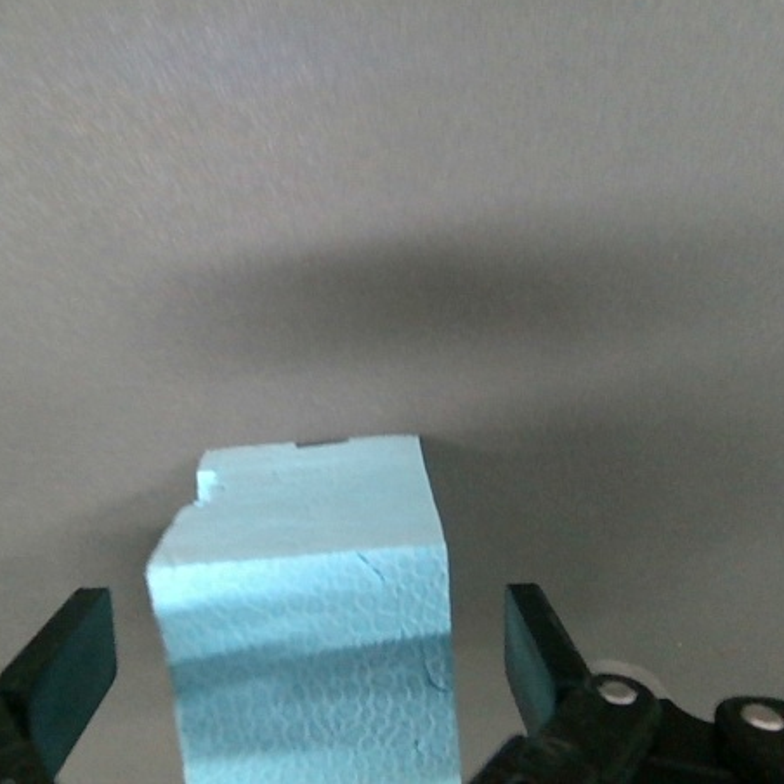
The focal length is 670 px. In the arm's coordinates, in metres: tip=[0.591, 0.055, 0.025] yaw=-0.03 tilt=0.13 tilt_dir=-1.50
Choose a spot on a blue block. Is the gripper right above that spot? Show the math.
Blue block: pixel (306, 620)
Spot straight below the gripper: (311, 629)
Offset right in the image ~ 0.001 m
Offset up in the image ~ 0.025 m
Image right, in the arm's axes = (cos(yaw), sin(yaw)) = (cos(-0.03), sin(-0.03)) = (1.000, -0.030)
Image up, in the arm's axes = (-sin(yaw), cos(yaw)) = (0.030, 1.000)
Move = offset right * image right + offset up * image up = 0.001 * (1.000, -0.030) + 0.025 * (0.030, 1.000) = (0.002, 0.025) m
Target = tip + move = (0.591, 0.055) + (0.002, 0.025) = (0.593, 0.080) m
Distance to move = sqrt(0.002**2 + 0.025**2) = 0.025 m
Lined up (within 0.02 m)? 0.025 >= 0.02, so no
